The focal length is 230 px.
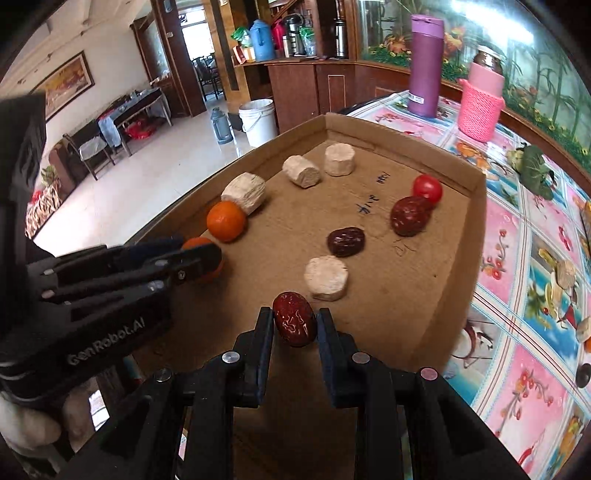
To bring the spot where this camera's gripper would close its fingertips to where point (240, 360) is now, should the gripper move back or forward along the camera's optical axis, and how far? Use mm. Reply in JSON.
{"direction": "back", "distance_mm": 55}

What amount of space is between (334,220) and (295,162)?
6.8 cm

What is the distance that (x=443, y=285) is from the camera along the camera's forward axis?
13.8cm

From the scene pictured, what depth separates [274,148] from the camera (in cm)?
21.9

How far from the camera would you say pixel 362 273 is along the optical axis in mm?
151

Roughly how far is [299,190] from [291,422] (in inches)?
7.39

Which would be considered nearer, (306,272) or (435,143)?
(306,272)

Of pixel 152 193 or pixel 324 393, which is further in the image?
pixel 152 193

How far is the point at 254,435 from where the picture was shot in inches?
3.88

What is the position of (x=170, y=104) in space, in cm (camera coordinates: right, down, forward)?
(-205.9, -253.9, 280.3)

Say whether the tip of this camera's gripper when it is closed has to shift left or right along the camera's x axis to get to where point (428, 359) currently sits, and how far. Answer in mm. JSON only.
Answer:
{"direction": "right", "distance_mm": 73}

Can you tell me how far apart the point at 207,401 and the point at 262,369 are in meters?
0.026

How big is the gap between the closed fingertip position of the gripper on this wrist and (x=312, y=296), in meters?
0.020

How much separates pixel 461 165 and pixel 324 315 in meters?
0.206

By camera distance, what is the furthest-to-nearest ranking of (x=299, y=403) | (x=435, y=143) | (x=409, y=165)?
(x=435, y=143), (x=409, y=165), (x=299, y=403)

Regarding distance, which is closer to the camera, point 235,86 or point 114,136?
point 235,86

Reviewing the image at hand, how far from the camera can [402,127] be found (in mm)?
288

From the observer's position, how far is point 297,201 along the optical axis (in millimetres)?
200

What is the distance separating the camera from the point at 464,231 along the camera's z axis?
6.24 inches

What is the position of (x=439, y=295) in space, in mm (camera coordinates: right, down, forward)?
(103, 29, 134)

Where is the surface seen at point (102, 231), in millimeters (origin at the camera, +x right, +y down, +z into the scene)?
(-1722, -209, 1518)

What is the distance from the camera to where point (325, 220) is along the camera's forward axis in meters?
0.182

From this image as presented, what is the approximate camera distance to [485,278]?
135 mm

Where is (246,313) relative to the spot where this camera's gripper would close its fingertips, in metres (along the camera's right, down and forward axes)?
(-0.031, 0.002, 0.015)

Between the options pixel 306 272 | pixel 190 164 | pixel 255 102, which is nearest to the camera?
pixel 306 272

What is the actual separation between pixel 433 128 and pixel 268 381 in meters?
0.420

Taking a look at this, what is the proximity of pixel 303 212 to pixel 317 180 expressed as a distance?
0.132 ft
